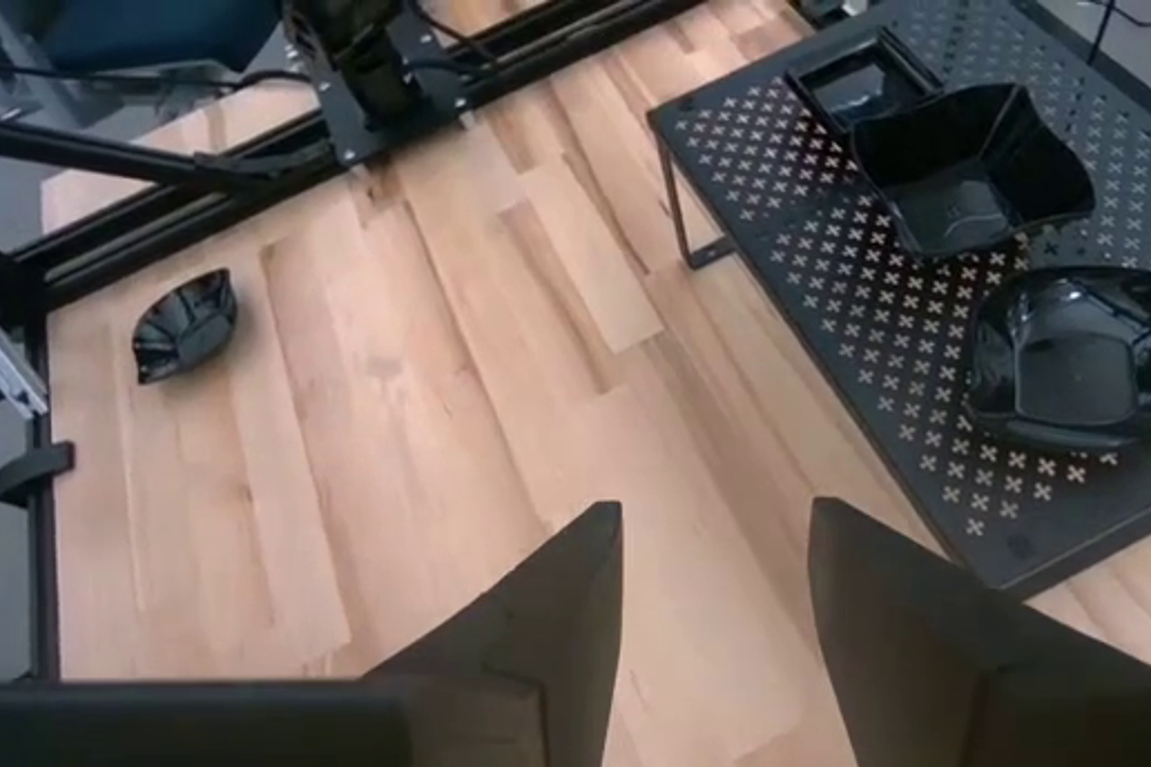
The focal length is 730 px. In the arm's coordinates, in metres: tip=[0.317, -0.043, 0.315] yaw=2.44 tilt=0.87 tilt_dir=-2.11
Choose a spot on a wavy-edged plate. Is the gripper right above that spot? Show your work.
Wavy-edged plate: pixel (1094, 353)
Where the gripper would land: (783, 723)
Offset right in the image ≈ 0.142 m
Offset up in the image ≈ 0.126 m
Image right, in the arm's axes = (cos(yaw), sin(yaw)) = (cos(2.44), sin(2.44)) = (-0.764, 0.645)
Image up, in the arm's axes = (-sin(yaw), cos(yaw)) = (-0.645, -0.764)
Move = offset right × image right + offset up × image up = 0.142 × (-0.764, 0.645) + 0.126 × (-0.645, -0.764) = (-0.190, -0.005) m
Target = tip + move = (0.317, -0.043) + (-0.190, -0.005) = (0.127, -0.048) m
Length of the move = √((-0.190)² + (-0.005)²) = 0.190 m
Lined up (within 0.02 m)? 0.190 ≥ 0.02, so no
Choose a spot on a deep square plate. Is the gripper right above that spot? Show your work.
Deep square plate: pixel (960, 166)
Where the gripper would land: (783, 723)
Offset right in the image ≈ 0.113 m
Offset up in the image ≈ 0.250 m
Image right, in the arm's axes = (cos(yaw), sin(yaw)) = (cos(2.44), sin(2.44)) = (-0.764, 0.645)
Image up, in the arm's axes = (-sin(yaw), cos(yaw)) = (-0.645, -0.764)
Move = offset right × image right + offset up × image up = 0.113 × (-0.764, 0.645) + 0.250 × (-0.645, -0.764) = (-0.248, -0.118) m
Target = tip + move = (0.317, -0.043) + (-0.248, -0.118) = (0.069, -0.161) m
Length of the move = √((-0.248)² + (-0.118)²) = 0.275 m
Lined up (within 0.02 m)? 0.275 ≥ 0.02, so no
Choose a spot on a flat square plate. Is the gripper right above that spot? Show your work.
Flat square plate: pixel (868, 90)
Where the gripper would land: (783, 723)
Offset right in the image ≈ 0.076 m
Offset up in the image ≈ 0.311 m
Image right, in the arm's axes = (cos(yaw), sin(yaw)) = (cos(2.44), sin(2.44)) = (-0.764, 0.645)
Image up, in the arm's axes = (-sin(yaw), cos(yaw)) = (-0.645, -0.764)
Move = offset right × image right + offset up × image up = 0.076 × (-0.764, 0.645) + 0.311 × (-0.645, -0.764) = (-0.259, -0.189) m
Target = tip + move = (0.317, -0.043) + (-0.259, -0.189) = (0.058, -0.232) m
Length of the move = √((-0.259)² + (-0.189)²) = 0.321 m
Lined up (within 0.02 m)? 0.321 ≥ 0.02, so no
